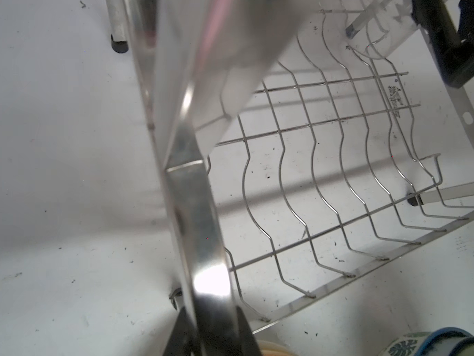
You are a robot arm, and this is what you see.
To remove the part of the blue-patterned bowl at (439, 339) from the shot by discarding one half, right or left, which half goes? right
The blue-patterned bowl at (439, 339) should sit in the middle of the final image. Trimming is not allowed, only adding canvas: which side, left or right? right
